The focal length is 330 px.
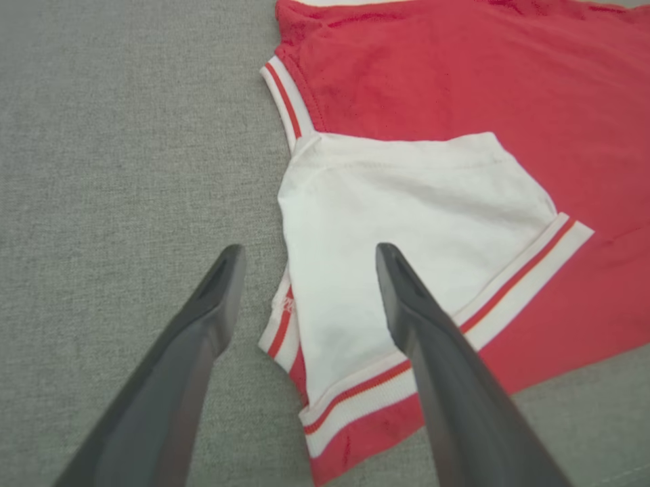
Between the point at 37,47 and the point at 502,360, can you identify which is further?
the point at 37,47

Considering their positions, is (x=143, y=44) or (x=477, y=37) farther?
(x=477, y=37)

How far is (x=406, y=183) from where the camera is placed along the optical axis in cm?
15.4

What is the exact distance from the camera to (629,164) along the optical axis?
195 mm

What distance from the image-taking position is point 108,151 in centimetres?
14.5

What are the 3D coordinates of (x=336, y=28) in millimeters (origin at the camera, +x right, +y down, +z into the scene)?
(7, -134, 200)

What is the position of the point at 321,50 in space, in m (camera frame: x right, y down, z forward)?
(-0.002, -0.111, 0.184)

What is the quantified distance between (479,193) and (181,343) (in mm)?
140

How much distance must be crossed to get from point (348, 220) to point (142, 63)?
0.143 metres

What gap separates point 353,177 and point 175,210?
82 millimetres

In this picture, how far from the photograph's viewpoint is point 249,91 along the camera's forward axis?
0.171 metres

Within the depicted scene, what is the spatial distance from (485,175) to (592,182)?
0.245ft

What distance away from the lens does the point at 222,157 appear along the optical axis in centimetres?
15.4

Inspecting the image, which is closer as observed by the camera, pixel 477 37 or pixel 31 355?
pixel 31 355

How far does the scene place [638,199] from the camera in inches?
7.37

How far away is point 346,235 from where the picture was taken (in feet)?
0.482

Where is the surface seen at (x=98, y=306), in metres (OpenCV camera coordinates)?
(-0.089, 0.025, 0.123)

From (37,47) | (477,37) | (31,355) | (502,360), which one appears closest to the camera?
(31,355)

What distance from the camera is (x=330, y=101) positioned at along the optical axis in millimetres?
173

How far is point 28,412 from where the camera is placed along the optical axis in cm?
10.8

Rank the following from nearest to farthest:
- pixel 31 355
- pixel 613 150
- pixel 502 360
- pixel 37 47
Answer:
pixel 31 355 < pixel 502 360 < pixel 37 47 < pixel 613 150

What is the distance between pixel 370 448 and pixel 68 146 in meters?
0.186
